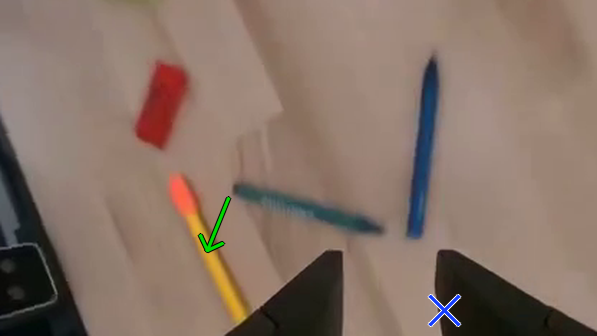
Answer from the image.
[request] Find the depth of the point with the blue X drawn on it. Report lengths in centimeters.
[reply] It's 9.5 centimeters away.
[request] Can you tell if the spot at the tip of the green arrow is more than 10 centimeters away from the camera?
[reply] Yep.
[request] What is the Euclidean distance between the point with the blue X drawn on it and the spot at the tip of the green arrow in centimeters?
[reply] About 19.7 centimeters, straight-line.
